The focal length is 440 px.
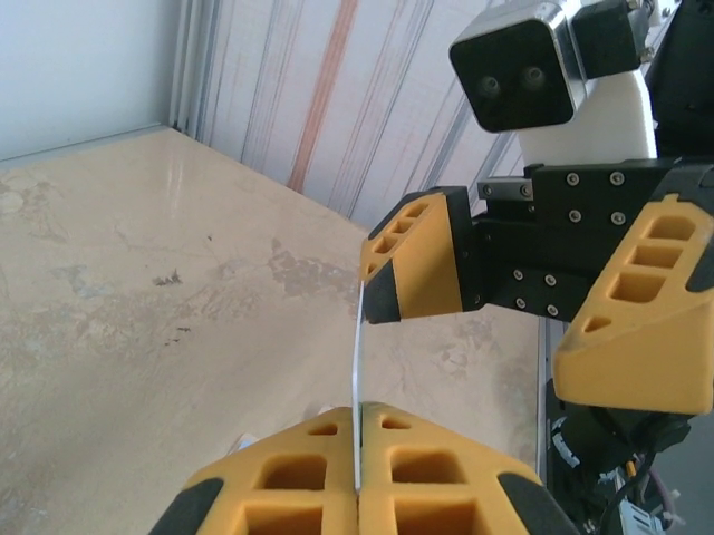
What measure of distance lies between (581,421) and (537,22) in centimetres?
41.6

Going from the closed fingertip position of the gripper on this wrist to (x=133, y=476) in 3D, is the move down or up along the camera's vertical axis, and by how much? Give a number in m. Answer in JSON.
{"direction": "down", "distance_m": 0.118}

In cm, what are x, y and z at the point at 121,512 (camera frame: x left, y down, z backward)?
(15.6, 16.7, -28.9)

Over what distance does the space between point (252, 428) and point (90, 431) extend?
12.2 cm

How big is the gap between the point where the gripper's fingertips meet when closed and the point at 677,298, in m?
0.081

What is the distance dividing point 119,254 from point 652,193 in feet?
1.618

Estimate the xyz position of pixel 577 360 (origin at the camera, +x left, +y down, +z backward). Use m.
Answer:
(-0.055, 0.023, -0.105)

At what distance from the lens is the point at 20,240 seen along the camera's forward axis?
0.449 meters

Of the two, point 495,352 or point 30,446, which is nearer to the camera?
point 30,446

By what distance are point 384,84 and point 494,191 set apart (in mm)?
542

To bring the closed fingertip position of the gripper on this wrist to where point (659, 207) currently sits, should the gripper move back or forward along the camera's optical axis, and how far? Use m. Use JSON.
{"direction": "forward", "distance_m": 0.033}

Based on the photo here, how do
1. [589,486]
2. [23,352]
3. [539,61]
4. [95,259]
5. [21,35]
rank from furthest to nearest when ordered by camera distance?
[21,35]
[95,259]
[589,486]
[23,352]
[539,61]

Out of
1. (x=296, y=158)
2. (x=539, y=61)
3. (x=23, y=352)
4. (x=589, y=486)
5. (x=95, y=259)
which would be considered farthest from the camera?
(x=296, y=158)

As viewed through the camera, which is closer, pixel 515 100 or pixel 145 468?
pixel 515 100

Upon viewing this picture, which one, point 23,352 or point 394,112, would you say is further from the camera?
point 394,112

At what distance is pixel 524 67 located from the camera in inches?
5.86

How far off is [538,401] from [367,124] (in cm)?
48.7

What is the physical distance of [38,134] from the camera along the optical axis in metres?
0.657

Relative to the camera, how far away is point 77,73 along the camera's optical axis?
66.4cm

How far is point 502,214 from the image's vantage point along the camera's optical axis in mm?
205

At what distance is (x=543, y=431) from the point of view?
48.0 cm

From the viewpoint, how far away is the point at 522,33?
0.465 ft

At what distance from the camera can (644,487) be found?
0.458 m

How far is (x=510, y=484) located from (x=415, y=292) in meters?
0.127

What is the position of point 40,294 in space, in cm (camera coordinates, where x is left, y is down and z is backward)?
(29.4, 2.8, -40.5)

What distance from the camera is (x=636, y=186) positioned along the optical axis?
5.89 inches

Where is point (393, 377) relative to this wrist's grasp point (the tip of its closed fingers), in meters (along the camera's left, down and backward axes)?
(-0.043, 0.088, -0.379)
